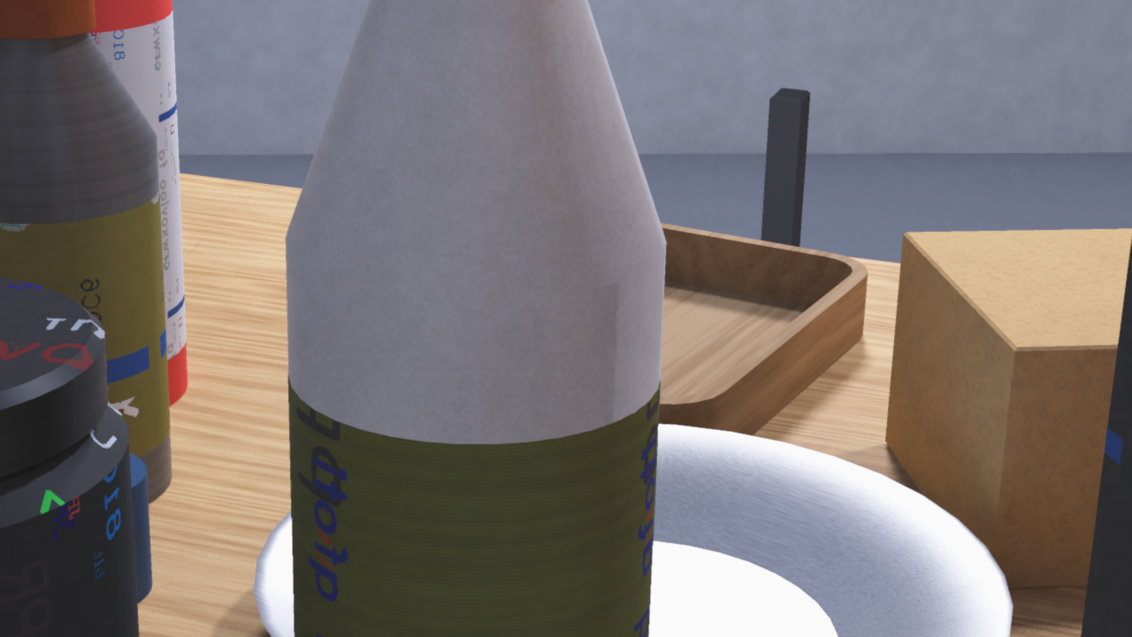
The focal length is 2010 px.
Operator: Given 50 in, is the spot at (867, 456) nearer the camera than that?
[1] Yes
[2] No
Robot: 1
Operator: Given 30 in, is the spot at (761, 447) nearer the camera than that?
[1] No
[2] Yes
Robot: 2
Operator: Given 6.2 in, is the spot at (333, 286) nearer the camera than that?
[1] Yes
[2] No
Robot: 2
Operator: Given 300 in, is the spot at (345, 15) nearer the camera than that?
[1] Yes
[2] No
Robot: 1
